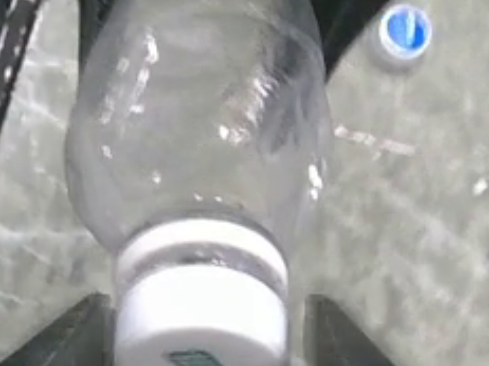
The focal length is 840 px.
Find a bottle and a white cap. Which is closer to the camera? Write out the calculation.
Bottle: pixel (200, 121), depth ≈ 15.2 cm
White cap: pixel (204, 328), depth ≈ 12.8 cm
Compare the depths: 12.8 < 15.2
Closer: white cap
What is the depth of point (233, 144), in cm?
15.1
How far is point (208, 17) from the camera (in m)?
0.160
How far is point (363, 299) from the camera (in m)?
0.432
